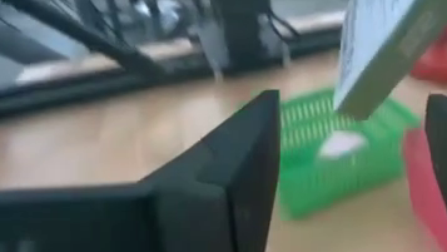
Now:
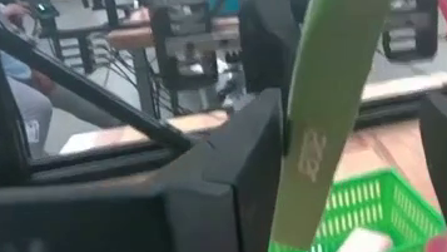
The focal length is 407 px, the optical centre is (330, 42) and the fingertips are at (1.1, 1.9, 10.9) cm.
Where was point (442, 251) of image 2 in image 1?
[416, 140]
